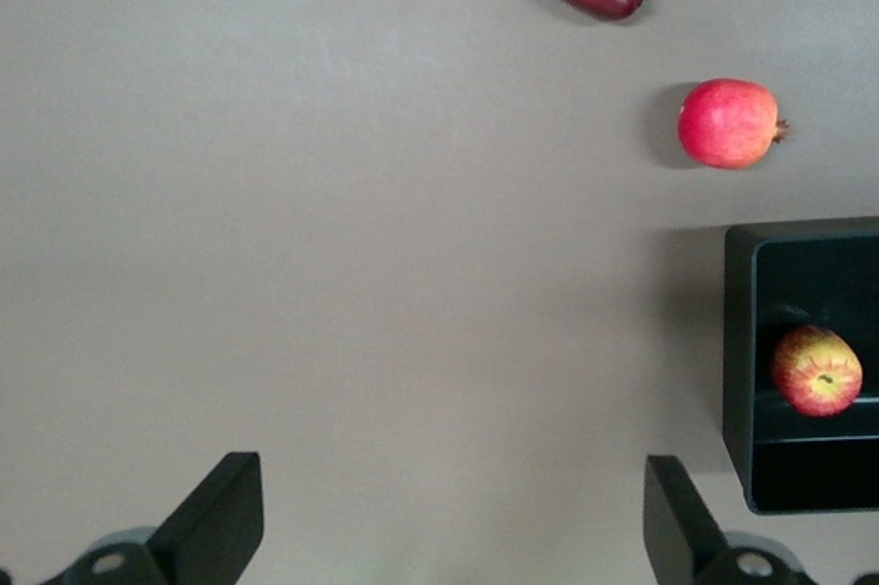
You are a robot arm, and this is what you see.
Next target the pinkish-red round fruit seen at (728, 118): what gripper-frame move gets the fingertips there? Measure in mm. Leave out the unit. Count right and down and forward as positive.
195, -130, 361
